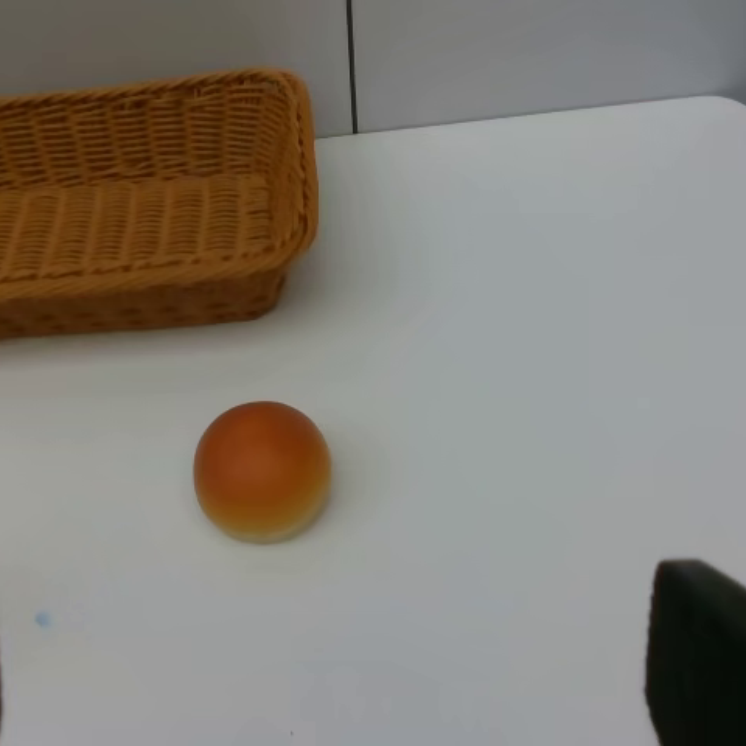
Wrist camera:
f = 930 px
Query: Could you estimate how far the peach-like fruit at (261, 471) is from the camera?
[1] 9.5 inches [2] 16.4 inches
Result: [2]
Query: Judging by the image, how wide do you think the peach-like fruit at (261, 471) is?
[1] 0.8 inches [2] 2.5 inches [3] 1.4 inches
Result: [2]
